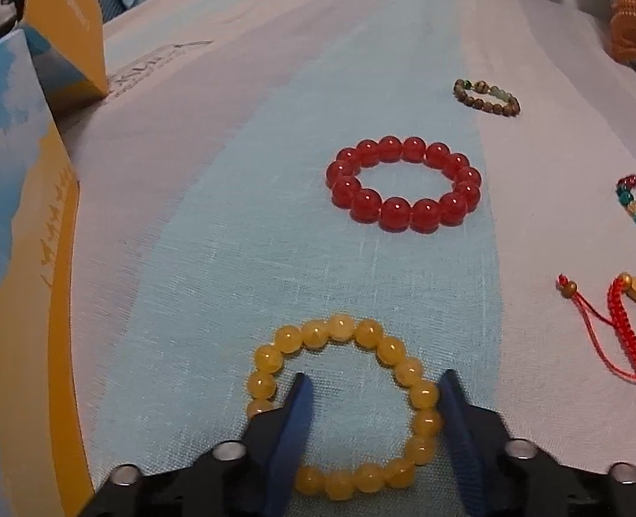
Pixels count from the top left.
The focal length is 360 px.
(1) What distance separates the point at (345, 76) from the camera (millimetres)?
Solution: Roughly 281 mm.
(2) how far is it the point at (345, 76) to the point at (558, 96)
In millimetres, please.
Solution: Roughly 223 mm.
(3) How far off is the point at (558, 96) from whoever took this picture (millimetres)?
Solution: Roughly 289 mm.
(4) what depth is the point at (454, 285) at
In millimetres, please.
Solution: Roughly 133 mm.
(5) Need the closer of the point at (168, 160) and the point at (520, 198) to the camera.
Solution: The point at (520, 198).
